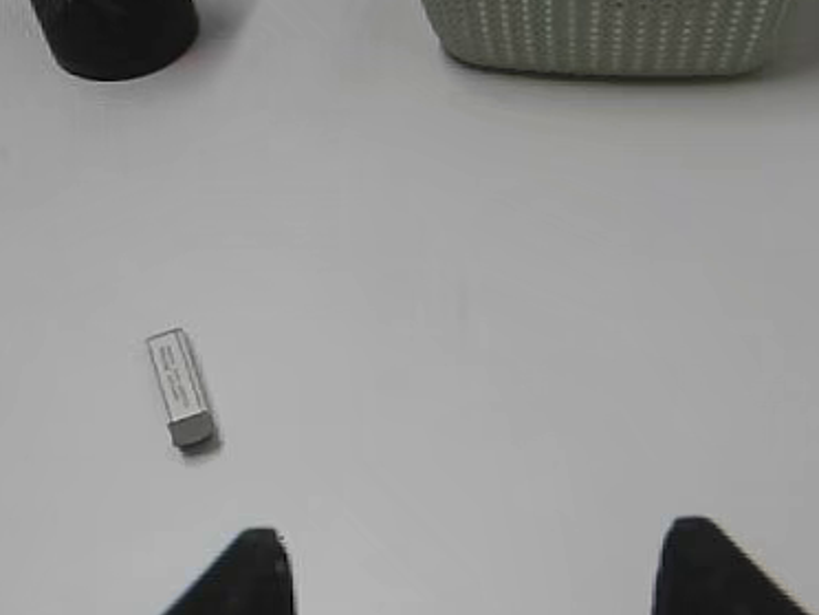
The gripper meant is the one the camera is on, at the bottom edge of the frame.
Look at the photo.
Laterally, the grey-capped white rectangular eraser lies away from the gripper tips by 10.8 centimetres to the left.
